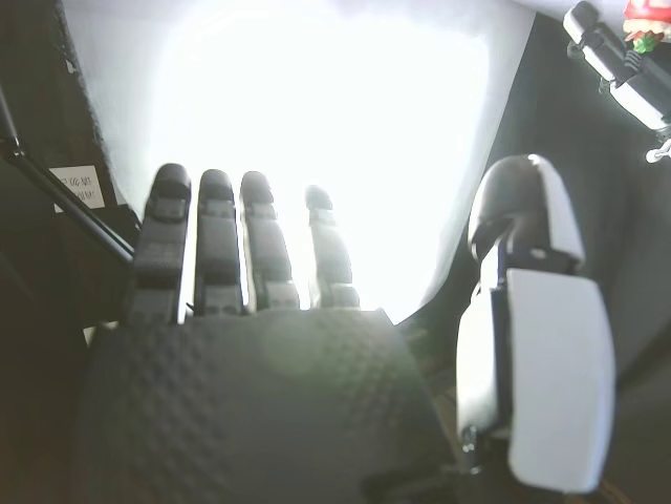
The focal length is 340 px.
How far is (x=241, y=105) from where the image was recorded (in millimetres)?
340

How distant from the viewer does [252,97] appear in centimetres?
34.0

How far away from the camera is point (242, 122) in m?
0.348
